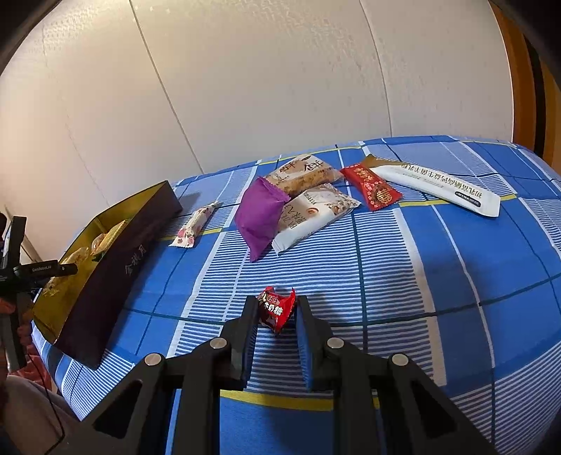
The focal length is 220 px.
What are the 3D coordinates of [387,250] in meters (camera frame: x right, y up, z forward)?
(0.080, -0.005, 0.141)

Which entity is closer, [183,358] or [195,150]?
[183,358]

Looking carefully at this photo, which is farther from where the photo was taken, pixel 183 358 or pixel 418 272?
pixel 418 272

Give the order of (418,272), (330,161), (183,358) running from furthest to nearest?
(330,161)
(418,272)
(183,358)

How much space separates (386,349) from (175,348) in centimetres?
14.0

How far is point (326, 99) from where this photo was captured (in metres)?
0.30

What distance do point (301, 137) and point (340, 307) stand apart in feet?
1.07

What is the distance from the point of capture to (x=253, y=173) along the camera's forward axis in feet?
1.03

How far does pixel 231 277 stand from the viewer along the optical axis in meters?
0.17

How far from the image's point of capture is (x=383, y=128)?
0.31 m

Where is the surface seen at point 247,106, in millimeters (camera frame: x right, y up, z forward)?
(-53, 245, 324)

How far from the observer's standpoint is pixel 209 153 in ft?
1.30

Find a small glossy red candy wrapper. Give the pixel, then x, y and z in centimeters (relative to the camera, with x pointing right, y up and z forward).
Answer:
(275, 309), at (-0.1, -3.7, 11.8)

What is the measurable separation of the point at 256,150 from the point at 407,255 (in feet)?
1.12

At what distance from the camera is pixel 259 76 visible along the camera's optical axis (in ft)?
0.92

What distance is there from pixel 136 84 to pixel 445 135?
1.966 feet

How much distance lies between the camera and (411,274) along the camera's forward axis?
12.1 cm

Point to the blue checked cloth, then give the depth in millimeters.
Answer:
(455, 280), 103 millimeters

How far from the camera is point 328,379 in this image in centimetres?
6.6
